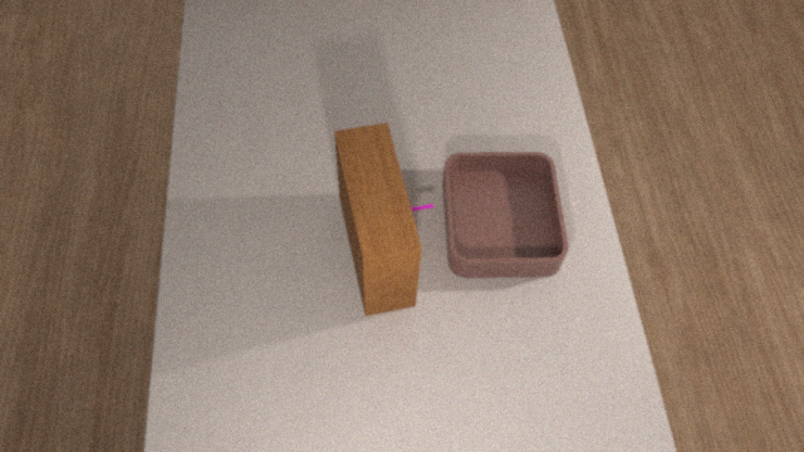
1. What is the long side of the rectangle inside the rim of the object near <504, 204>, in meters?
0.169 m
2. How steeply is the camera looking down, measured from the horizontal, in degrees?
59°
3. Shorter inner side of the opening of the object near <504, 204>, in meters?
0.147 m
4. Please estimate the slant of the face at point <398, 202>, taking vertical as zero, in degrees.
90°
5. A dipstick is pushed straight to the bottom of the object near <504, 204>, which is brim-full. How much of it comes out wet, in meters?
0.039 m
